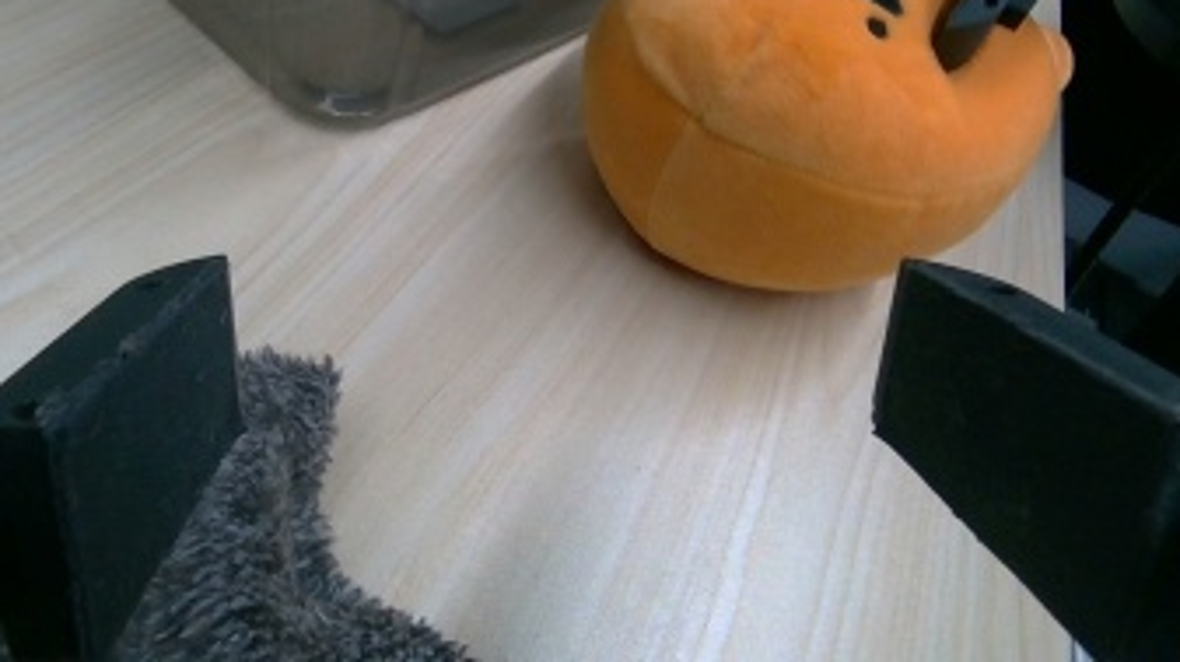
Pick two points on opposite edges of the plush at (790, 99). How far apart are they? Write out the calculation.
True size ≈ 12.6 cm
Edges: (586, 99), (1055, 99)
Size in pixels = 1055 - 586 = 469 px
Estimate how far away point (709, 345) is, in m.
0.220
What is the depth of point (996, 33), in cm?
19.8
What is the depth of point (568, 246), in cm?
23.3
